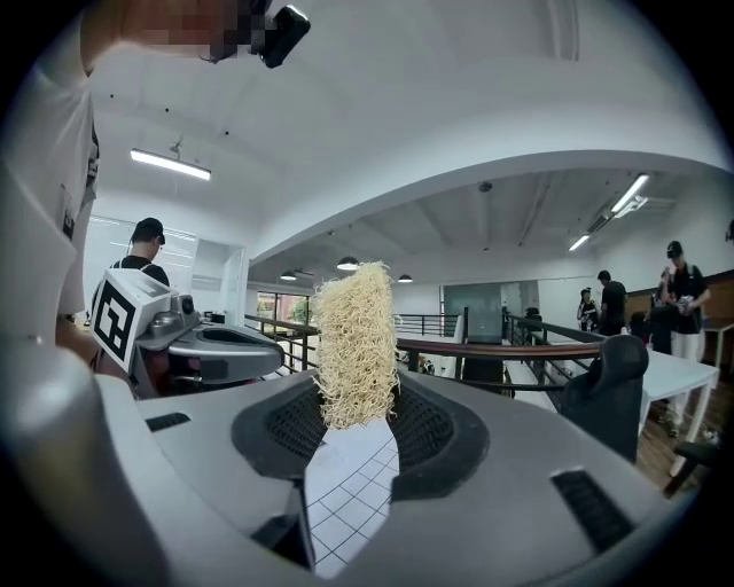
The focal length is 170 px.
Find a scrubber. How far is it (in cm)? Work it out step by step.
Position in the image: (356, 344)
Endpoints: (318, 347), (396, 343)
Size in pixels = √((396 - 318)² + (347 - 343)²) = 78 px
Physical size ≈ 4.0 cm
Depth = focal length × physical size / size in pixels = 170 × 4.0 / 78 = 8.7 cm
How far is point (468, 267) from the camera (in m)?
4.96
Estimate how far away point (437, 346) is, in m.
0.99
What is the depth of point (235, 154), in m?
1.92
